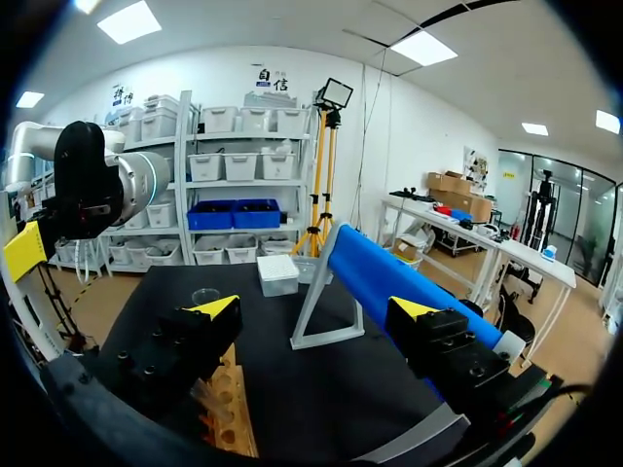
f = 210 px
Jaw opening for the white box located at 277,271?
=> 10.6 centimeters.
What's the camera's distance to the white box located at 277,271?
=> 55.1 centimeters.
